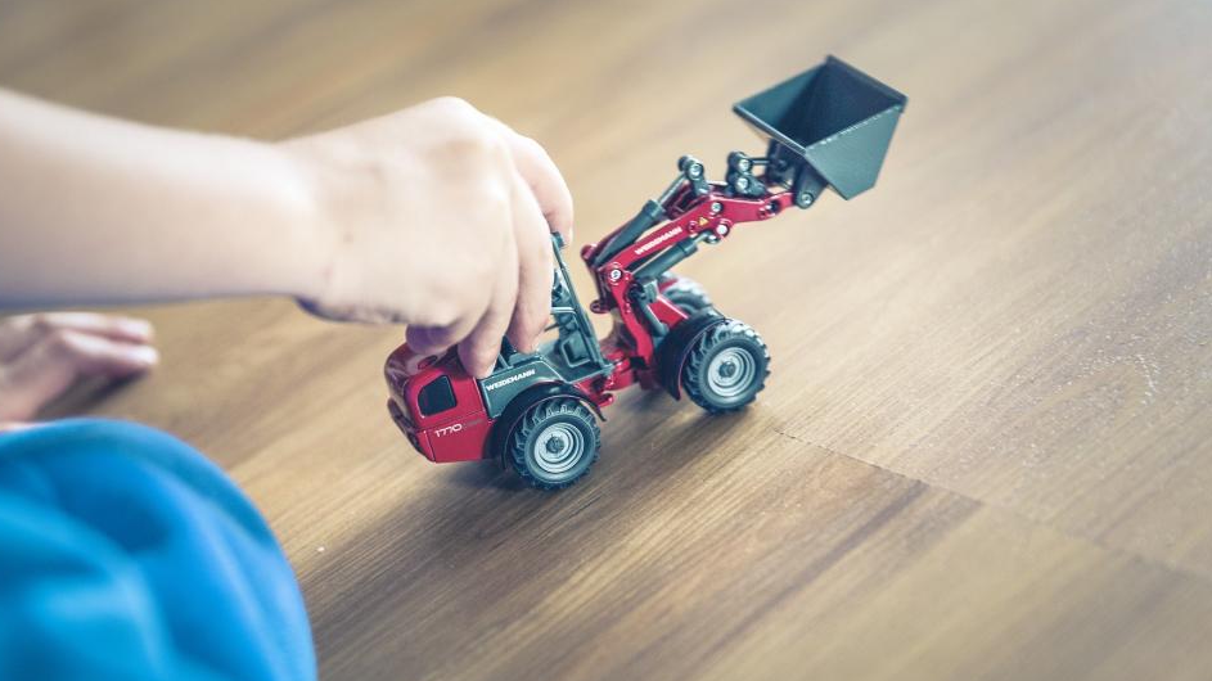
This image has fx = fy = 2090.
[request] I'd like the distance from the camera to the loader bucket at (825, 127). Roughly is fine.
[reply] Around 17 inches.
[request] how far apart the loader bucket at (825, 127) and the black mudguard at (525, 405)
Roughly is fine.
[reply] Best guess: 3 inches.
[request] need distance the spot at pixel (638, 238) to the spot at pixel (1185, 343)
Roughly is fine.
[reply] Around 5 inches, point to point.
[request] How much distance separates the camera from the black mudguard at (525, 405)? Roughly is fine.
[reply] 17 inches from the camera.
[request] What's the camera depth reading for the spot at pixel (1185, 343)? Roughly is fine.
[reply] Roughly 17 inches.
[request] Could you estimate how far the spot at pixel (534, 526) is from the camera? Roughly is fine.
[reply] About 17 inches.
